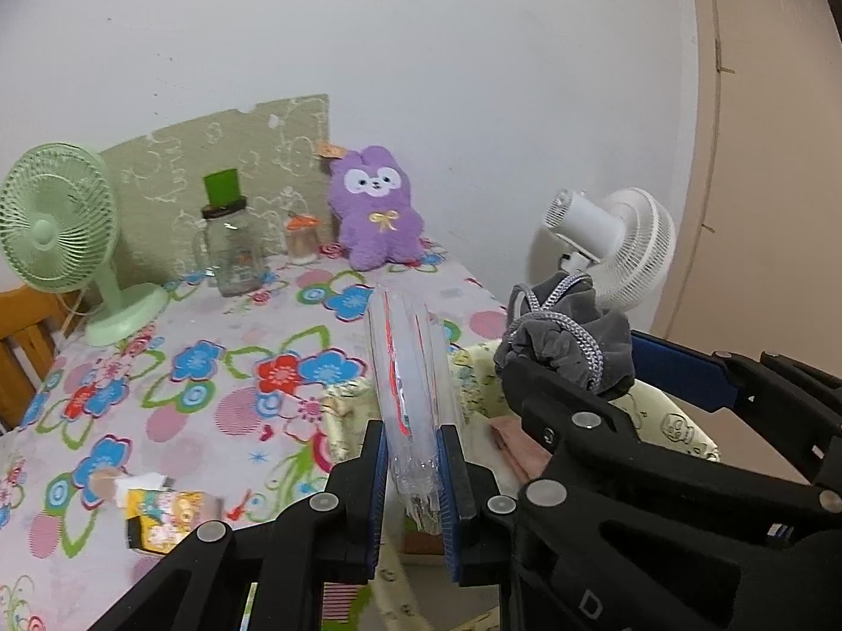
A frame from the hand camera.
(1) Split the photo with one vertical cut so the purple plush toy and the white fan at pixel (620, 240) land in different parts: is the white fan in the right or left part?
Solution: Right.
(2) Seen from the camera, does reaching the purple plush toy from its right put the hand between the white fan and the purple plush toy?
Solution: Yes.
